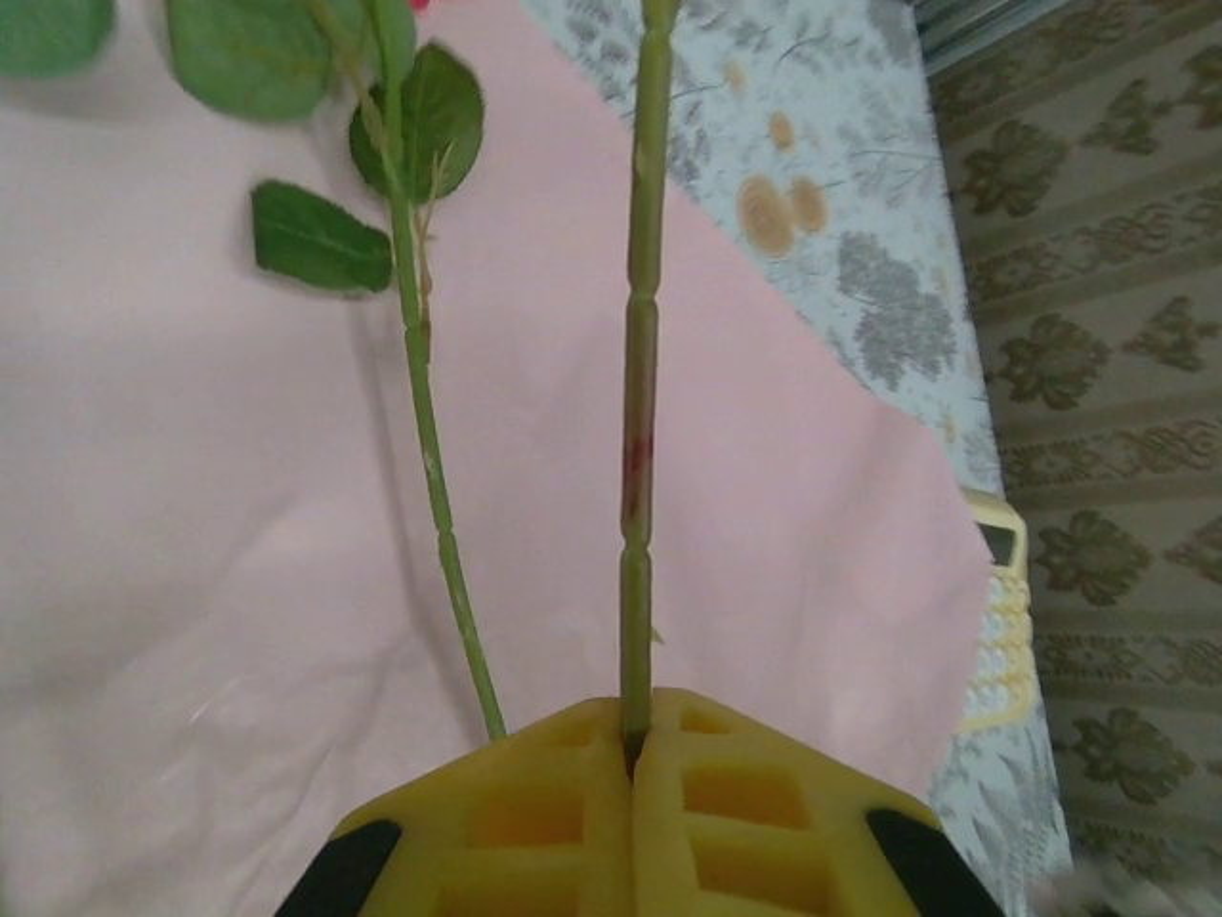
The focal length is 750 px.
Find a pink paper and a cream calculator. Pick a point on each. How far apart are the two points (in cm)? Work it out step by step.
Pink paper: pixel (231, 663), depth ≈ 18.0 cm
Cream calculator: pixel (1003, 692), depth ≈ 39.1 cm
Difference across the image ≈ 30.7 cm
Depth difference = 39.1 - 18.0 = 21.1 cm
Total distance = √(difference across the image² + depth difference²) = √(30.7² + 21.1²) = 37.3 cm
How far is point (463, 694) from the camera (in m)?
0.22
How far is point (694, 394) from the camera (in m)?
0.30
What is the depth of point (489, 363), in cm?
23.9
